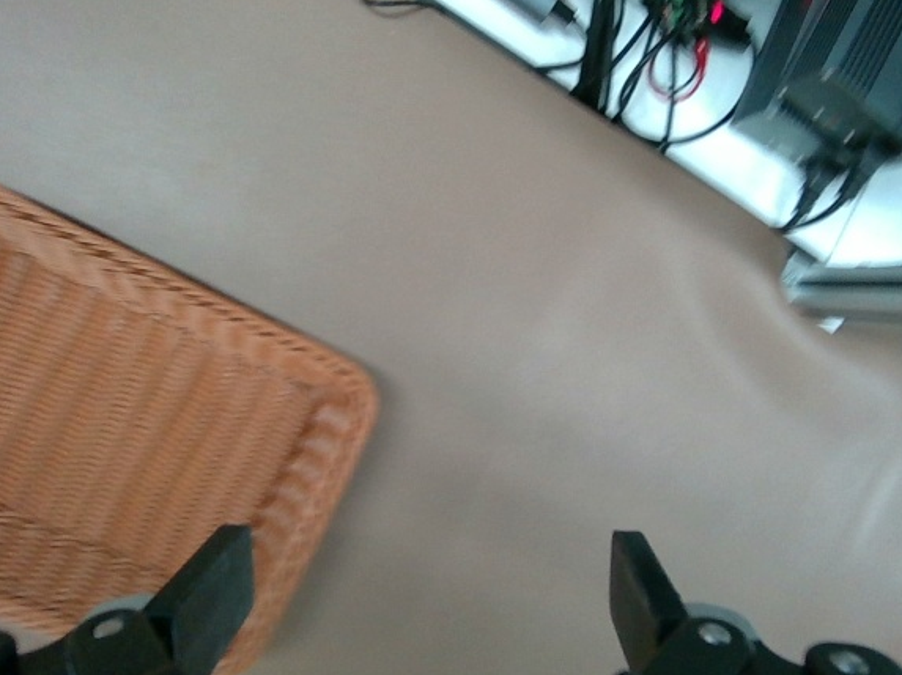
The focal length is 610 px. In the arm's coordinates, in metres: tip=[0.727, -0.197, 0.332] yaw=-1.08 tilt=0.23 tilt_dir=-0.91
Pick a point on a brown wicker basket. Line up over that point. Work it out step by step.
Brown wicker basket: pixel (142, 413)
Spot straight below the gripper: (369, 405)
Offset right in the picture: about -0.162 m
Offset up in the picture: about -0.006 m
Picture right, in the arm's axes = (cos(yaw), sin(yaw)) = (cos(-1.08), sin(-1.08)) = (0.471, -0.882)
Picture up, in the arm's axes = (-sin(yaw), cos(yaw)) = (0.882, 0.471)
Move = offset right * picture right + offset up * picture up = -0.162 * (0.471, -0.882) + (-0.006) * (0.882, 0.471) = (-0.082, 0.140) m
New position = tip + move = (0.727, -0.197) + (-0.082, 0.140) = (0.645, -0.057) m
Length of the move = sqrt((-0.082)^2 + 0.140^2) = 0.162 m
Lined up before the move (within 0.02 m)? 0.162 >= 0.02, so no
